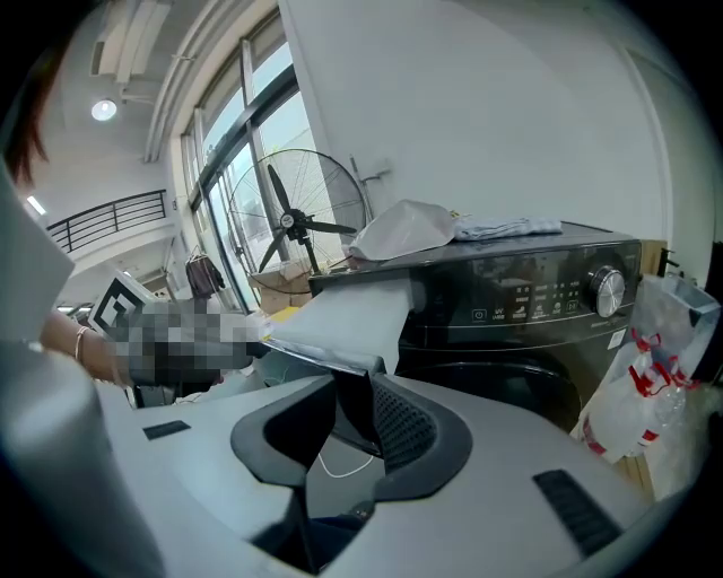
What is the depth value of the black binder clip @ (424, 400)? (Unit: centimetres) black binder clip not found
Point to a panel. (353, 397)
